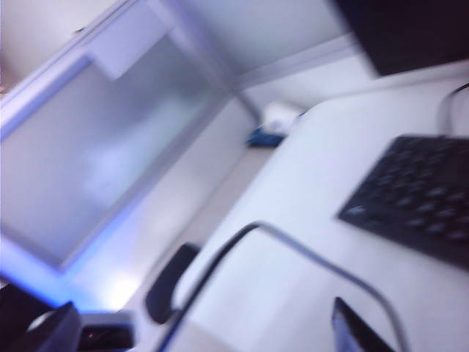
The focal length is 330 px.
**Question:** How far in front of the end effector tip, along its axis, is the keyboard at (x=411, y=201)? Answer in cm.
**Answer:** About 21.5cm

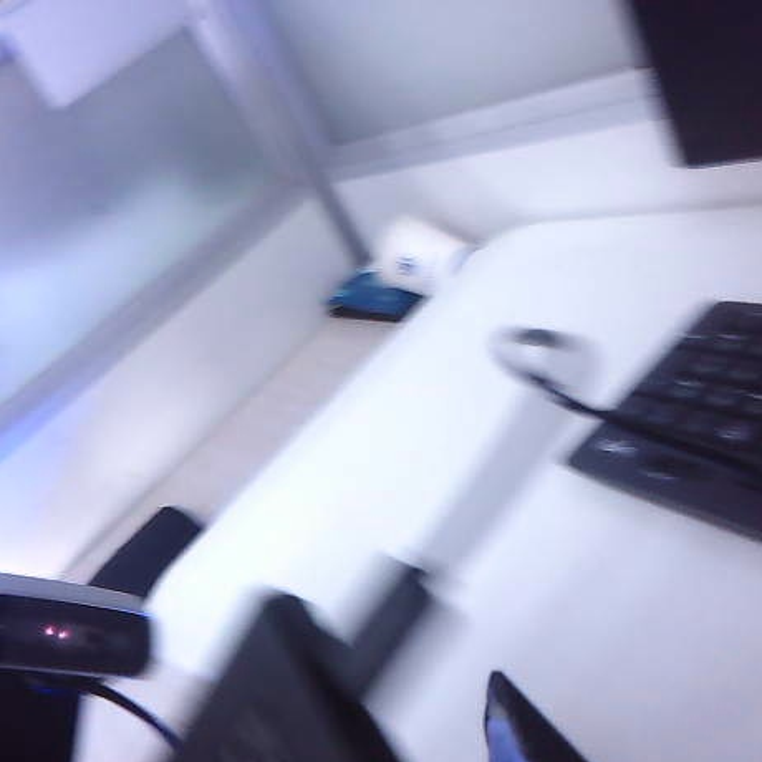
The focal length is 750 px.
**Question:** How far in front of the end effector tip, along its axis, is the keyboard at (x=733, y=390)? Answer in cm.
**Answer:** About 25.7cm

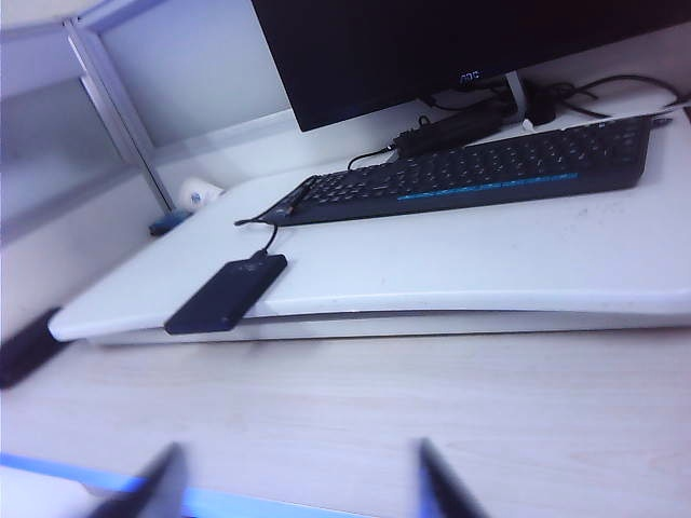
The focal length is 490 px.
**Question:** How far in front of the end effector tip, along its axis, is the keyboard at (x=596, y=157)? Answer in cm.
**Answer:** About 37.6cm

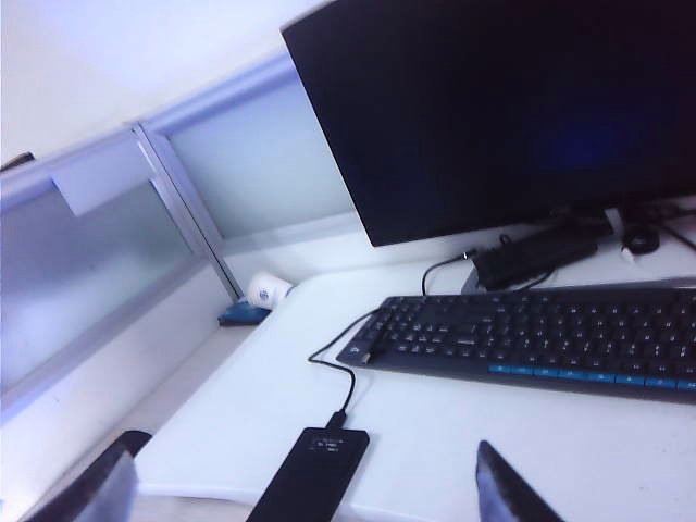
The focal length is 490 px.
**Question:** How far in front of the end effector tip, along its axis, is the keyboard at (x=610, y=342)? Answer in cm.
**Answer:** About 29.4cm

